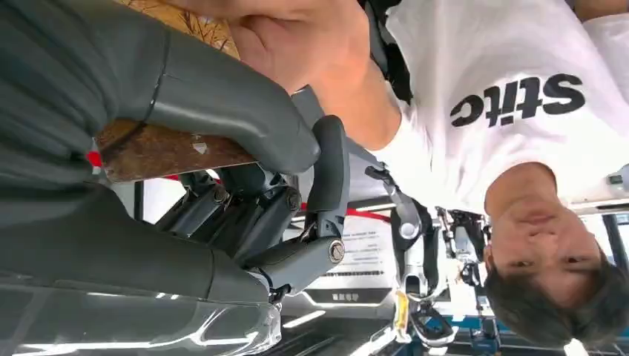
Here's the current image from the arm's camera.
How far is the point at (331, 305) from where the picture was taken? 801 centimetres
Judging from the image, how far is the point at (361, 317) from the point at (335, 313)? 69 centimetres
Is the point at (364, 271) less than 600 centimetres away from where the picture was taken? no
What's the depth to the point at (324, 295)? 818 centimetres
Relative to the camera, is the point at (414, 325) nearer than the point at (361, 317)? yes
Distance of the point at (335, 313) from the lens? 794 centimetres
